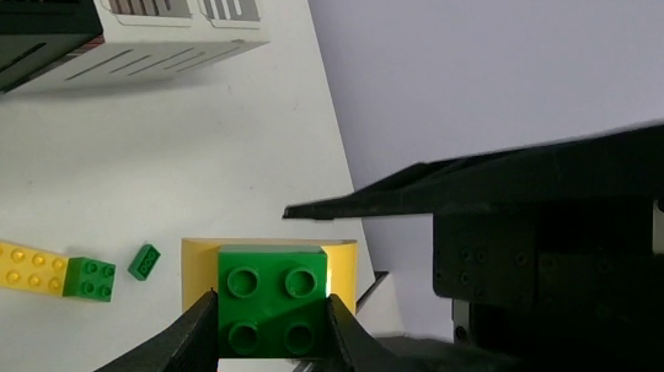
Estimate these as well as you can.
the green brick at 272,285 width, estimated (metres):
0.030
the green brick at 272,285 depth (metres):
0.137
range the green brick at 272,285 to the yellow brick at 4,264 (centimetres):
28.9
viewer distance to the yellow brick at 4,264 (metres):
0.344
